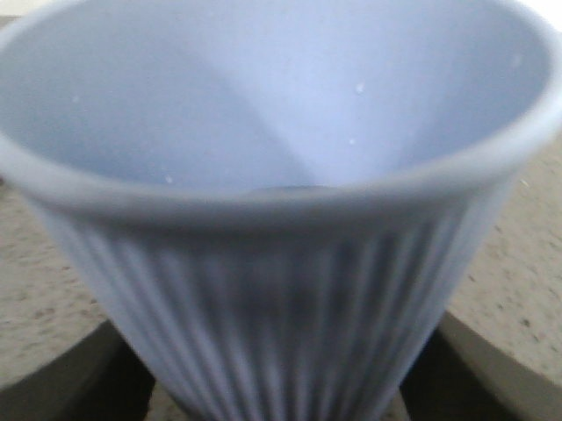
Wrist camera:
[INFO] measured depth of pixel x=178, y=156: 10cm
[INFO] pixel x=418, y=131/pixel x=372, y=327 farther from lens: Pixel x=418, y=131
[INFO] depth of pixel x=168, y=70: 9cm
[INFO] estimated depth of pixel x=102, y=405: 7cm
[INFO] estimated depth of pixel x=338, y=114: 11cm
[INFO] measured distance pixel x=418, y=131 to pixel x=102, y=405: 8cm
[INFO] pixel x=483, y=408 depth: 6cm
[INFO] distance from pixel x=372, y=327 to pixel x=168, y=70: 7cm
